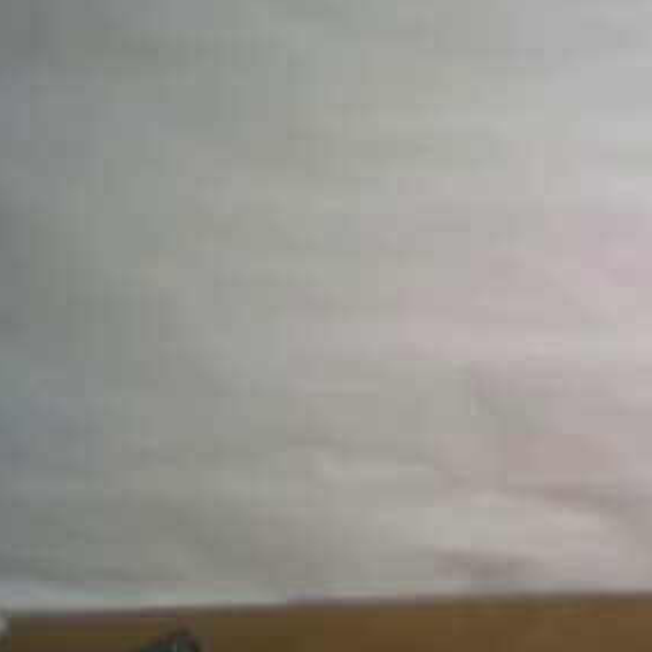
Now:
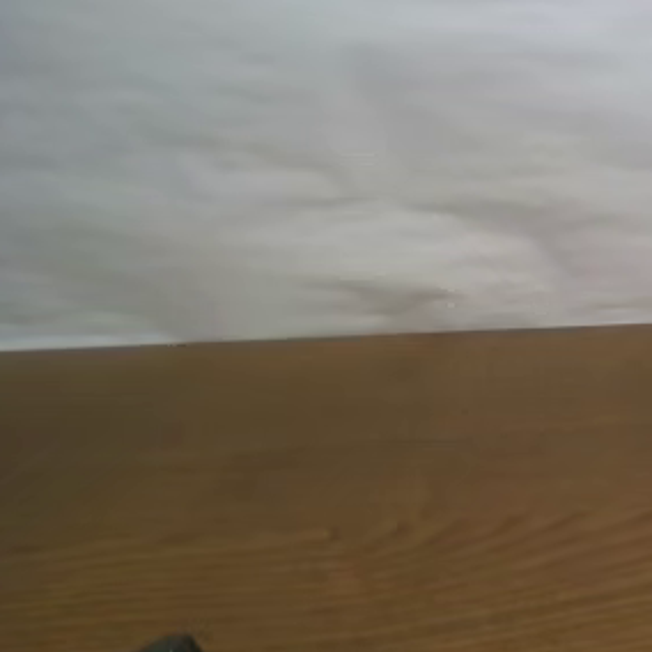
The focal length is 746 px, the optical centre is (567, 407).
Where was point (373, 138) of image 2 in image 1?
[472, 436]
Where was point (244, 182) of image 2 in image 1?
[362, 471]
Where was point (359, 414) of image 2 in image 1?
out of view
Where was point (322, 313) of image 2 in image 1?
[419, 579]
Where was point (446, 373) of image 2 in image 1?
[529, 645]
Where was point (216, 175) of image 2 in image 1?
[340, 466]
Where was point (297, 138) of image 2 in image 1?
[409, 437]
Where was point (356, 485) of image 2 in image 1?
out of view
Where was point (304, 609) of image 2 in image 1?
out of view
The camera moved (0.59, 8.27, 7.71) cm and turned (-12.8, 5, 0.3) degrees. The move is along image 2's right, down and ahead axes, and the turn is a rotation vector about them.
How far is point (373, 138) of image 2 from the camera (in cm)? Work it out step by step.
Match in image 1: (472, 436)
Lens distortion: small
Corrected for the turn = (472, 436) rotated by (12.8, -5, -0.3) degrees = (402, 267)
Parallax in y = 267 − 138 = 129 px
Pixels from centre = 267 − 407 = -140 px
Depth = (focal length × move down − pixels from centre × move ahead) / parallax = (746 × 8.27 − (-140) × 7.71) / 129 = (6169.42 − (-1079.4)) / 129 = 7248.82 / 129 = 56.2 cm
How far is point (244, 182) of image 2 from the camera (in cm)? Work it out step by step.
Match in image 1: (362, 471)
Lens distortion: small
Corrected for the turn = (362, 471) rotated by (12.8, -5, -0.3) degrees = (288, 304)
Parallax in y = 304 − 182 = 122 px
Pixels from centre = 304 − 407 = -103 px
Depth = (focal length × move down − pixels from centre × move ahead) / parallax = (746 × 8.27 − (-103) × 7.71) / 122 = (6169.42 − (-794.13)) / 122 = 6963.55 / 122 = 57.1 cm
